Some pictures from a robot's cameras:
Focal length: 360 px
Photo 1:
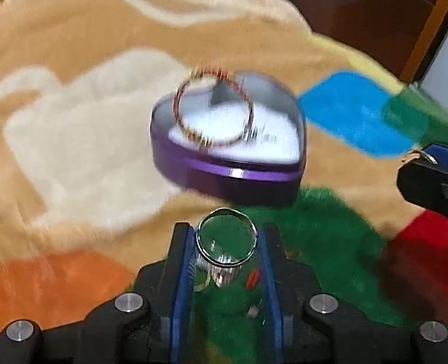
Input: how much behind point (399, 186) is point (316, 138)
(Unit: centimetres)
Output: 12.3 cm
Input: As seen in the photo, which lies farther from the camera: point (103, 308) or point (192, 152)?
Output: point (192, 152)
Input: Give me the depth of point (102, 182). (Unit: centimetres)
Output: 22.1 cm
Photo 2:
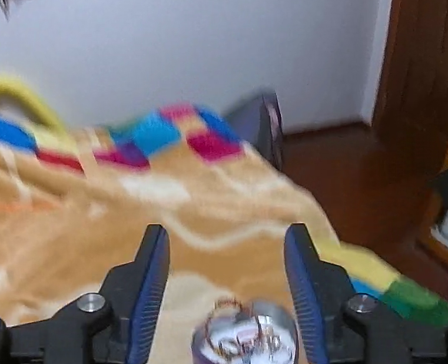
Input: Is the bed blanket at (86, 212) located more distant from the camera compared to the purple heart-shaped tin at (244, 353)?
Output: yes
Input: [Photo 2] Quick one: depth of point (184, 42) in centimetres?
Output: 151.2 cm
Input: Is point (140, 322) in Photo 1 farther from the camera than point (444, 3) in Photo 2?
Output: no
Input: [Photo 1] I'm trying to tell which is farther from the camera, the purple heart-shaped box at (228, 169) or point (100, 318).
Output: the purple heart-shaped box at (228, 169)
